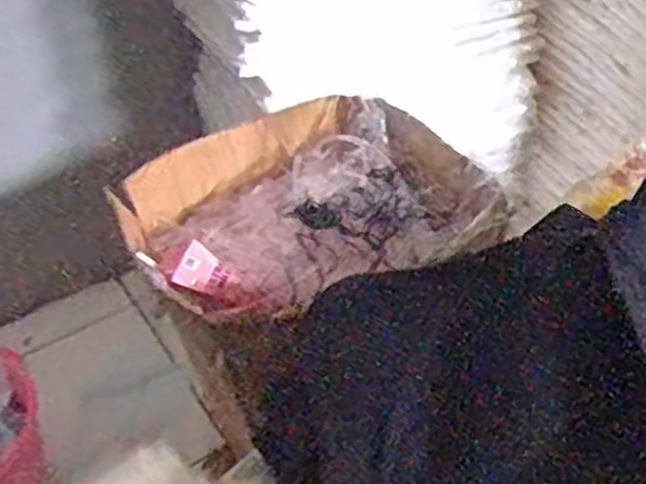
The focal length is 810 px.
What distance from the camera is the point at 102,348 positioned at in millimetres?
1061

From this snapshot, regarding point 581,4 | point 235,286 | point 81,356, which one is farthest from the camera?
point 81,356

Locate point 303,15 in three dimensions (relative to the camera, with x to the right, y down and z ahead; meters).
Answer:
(-0.014, -0.226, 0.845)

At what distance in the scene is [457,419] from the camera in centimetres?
44.8

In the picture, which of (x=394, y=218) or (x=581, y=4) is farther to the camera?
(x=581, y=4)

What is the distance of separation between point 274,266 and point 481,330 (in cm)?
23.8

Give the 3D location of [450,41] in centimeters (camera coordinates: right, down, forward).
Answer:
(14.9, -22.9, 93.3)

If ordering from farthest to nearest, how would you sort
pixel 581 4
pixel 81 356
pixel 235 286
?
pixel 81 356 > pixel 581 4 > pixel 235 286

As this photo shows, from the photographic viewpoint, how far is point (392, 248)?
68.5cm

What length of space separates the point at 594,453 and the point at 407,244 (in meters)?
0.297

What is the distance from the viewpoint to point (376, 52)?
907mm

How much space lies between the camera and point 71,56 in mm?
892

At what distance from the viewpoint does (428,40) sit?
0.925 meters

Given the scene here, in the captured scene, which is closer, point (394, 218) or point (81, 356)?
point (394, 218)

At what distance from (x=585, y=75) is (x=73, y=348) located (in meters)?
0.697

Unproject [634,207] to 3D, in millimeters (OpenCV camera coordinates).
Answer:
(188, -22, 467)

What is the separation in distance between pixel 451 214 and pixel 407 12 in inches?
12.73

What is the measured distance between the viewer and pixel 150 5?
935 millimetres

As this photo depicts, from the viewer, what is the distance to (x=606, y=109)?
92.6 cm

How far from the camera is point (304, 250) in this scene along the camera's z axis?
2.305 feet

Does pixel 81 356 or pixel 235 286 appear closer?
pixel 235 286

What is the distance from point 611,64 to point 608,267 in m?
0.528
